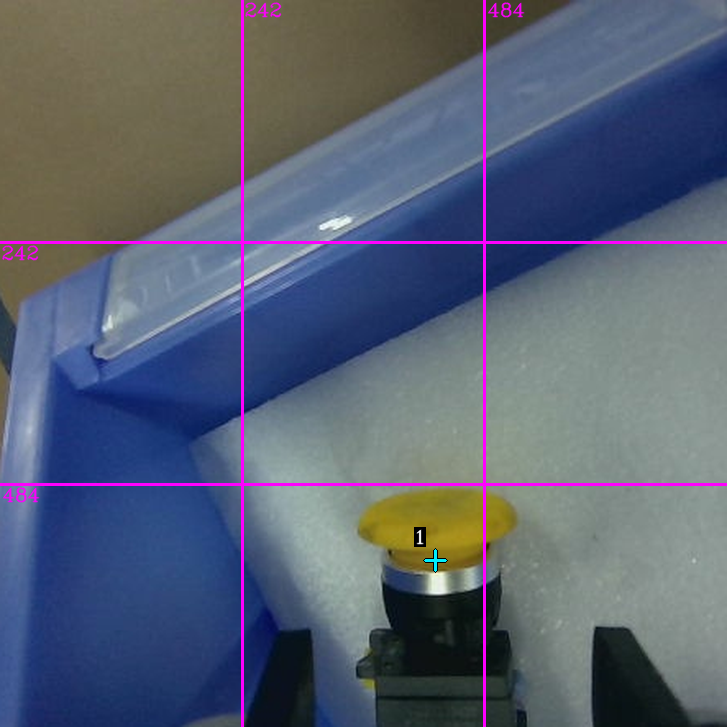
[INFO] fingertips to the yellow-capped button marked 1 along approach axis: 27 mm
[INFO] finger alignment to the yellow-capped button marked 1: left 1 mm, then up 15 mm
